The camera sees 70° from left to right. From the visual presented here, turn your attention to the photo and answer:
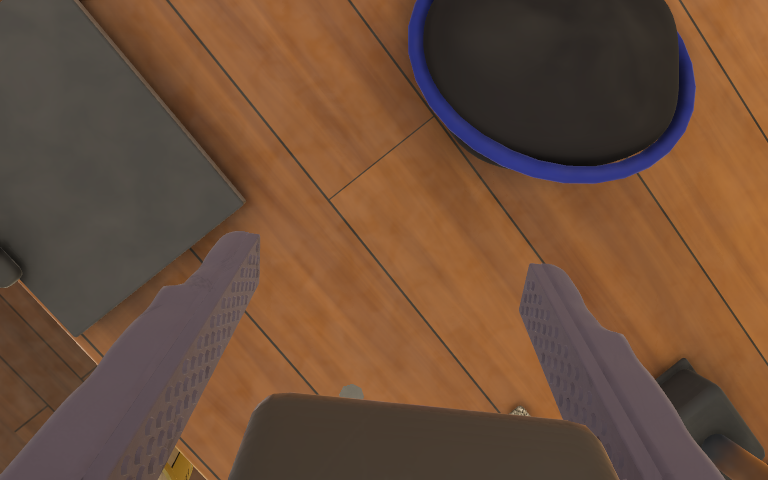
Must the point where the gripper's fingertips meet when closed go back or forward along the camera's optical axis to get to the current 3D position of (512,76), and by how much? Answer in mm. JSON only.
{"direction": "forward", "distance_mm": 286}

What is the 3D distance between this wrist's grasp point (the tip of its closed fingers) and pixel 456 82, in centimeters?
33.5

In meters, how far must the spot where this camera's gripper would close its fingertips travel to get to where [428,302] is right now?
0.43

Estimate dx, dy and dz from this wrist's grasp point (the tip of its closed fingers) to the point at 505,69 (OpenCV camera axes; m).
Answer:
(0.097, -0.150, 0.285)

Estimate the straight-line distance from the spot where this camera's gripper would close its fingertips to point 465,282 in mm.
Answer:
436

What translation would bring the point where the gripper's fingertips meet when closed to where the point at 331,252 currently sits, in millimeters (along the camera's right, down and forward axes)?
(-57, 3, 407)

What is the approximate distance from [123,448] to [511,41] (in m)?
0.44

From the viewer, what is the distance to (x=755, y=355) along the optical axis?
0.64 m

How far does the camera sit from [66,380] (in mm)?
1303

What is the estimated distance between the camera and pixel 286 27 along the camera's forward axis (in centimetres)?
54.2

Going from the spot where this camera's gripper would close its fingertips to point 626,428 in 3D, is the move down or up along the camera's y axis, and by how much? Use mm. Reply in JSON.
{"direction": "down", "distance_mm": 24}

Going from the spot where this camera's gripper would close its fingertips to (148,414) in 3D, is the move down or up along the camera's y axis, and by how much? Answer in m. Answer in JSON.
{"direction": "down", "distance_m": 0.019}

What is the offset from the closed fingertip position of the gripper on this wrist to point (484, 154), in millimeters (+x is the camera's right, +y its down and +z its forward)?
(85, -84, 312)

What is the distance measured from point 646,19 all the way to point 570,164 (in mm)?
140

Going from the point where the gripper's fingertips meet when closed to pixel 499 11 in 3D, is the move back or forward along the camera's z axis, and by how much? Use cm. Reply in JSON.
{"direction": "forward", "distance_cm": 28.6}

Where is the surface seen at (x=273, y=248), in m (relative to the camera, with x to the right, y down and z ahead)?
(-0.114, 0.009, 0.568)

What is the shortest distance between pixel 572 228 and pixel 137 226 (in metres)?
0.44

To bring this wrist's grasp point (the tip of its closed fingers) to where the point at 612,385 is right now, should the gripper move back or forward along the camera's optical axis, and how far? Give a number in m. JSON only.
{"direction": "back", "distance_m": 0.058}

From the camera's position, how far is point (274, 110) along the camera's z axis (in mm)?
551

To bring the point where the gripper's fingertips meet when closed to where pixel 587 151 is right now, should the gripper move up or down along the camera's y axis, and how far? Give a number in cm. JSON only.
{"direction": "up", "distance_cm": 8.8}
